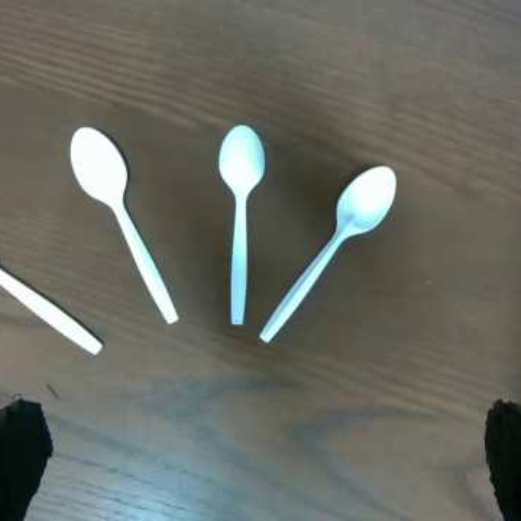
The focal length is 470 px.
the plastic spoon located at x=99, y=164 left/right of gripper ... left
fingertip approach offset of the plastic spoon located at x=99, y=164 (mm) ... 289
